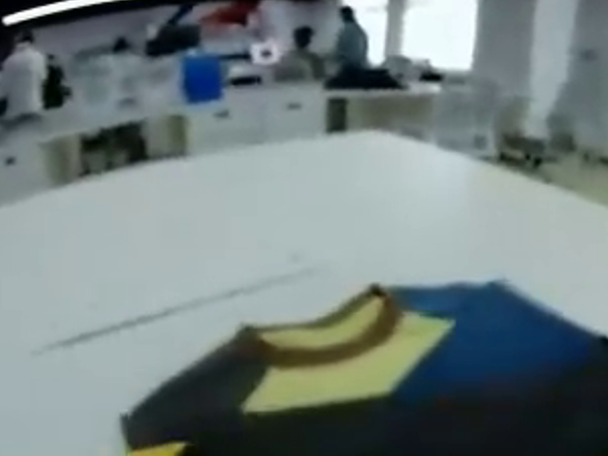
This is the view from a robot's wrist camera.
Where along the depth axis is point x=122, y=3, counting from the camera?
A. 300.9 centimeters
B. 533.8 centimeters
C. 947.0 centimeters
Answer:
B. 533.8 centimeters
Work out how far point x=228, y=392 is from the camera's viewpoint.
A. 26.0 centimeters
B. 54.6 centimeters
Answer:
A. 26.0 centimeters
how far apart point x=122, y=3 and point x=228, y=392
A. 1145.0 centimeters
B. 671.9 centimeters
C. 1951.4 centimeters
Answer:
B. 671.9 centimeters
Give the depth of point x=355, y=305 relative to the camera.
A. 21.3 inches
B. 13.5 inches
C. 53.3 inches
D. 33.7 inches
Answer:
B. 13.5 inches
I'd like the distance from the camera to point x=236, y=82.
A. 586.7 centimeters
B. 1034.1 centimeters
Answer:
A. 586.7 centimeters
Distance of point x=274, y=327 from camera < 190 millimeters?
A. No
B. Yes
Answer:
A. No
